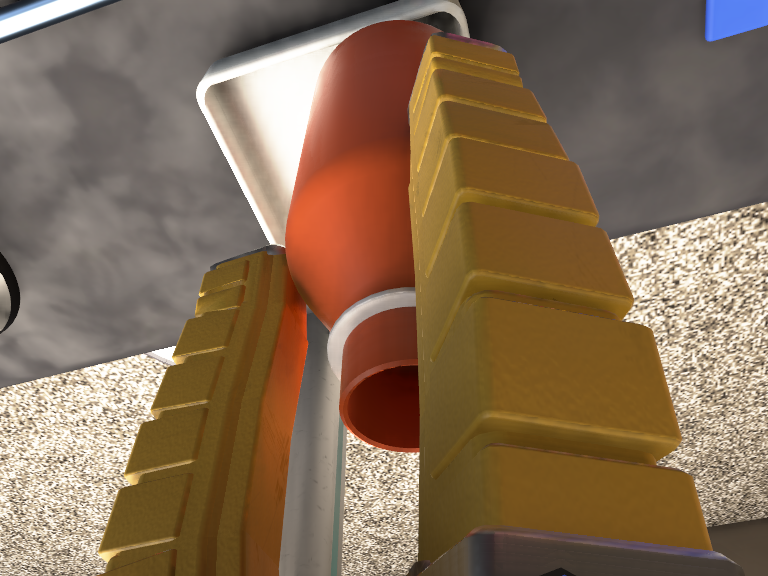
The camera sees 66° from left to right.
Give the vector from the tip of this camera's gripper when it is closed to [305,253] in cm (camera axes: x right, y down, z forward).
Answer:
(-2.2, 0.2, -1.6)

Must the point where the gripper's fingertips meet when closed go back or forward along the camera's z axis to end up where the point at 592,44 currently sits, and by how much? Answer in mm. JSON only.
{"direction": "forward", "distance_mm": 76}

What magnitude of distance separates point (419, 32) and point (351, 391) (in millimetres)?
117

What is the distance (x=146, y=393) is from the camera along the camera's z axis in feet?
4.966

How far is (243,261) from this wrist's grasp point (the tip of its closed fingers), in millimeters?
39

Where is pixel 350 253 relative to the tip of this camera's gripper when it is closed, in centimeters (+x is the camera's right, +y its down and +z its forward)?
(-1.2, 0.3, -2.6)

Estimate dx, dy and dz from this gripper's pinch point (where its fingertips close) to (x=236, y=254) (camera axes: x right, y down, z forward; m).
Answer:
(-0.073, -0.006, 0.132)

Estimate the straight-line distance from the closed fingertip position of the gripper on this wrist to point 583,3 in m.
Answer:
0.130

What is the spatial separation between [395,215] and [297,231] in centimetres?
2.4

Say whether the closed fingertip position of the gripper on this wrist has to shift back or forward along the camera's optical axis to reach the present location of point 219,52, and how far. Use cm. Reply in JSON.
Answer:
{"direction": "forward", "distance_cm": 7.6}

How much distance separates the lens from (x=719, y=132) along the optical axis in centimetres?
24.0

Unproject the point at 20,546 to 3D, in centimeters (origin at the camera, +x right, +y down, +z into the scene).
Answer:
(-120.4, 85.6, 197.2)

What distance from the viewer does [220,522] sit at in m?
0.091

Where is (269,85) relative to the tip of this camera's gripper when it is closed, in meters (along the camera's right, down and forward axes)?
(-0.048, -0.065, 0.080)

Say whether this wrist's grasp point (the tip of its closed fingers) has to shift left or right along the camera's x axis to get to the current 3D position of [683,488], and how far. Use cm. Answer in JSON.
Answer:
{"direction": "right", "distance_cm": 1.7}

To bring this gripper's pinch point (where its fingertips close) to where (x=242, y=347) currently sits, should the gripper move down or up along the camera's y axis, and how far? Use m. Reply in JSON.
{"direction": "down", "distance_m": 0.022}

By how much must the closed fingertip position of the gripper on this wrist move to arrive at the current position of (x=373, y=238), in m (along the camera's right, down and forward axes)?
(-0.007, 0.000, -0.027)

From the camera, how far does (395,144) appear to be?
120 mm

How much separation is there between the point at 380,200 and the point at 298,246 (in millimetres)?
23

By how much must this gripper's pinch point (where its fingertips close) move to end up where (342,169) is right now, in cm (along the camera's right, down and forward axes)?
(-1.4, -1.4, -2.0)
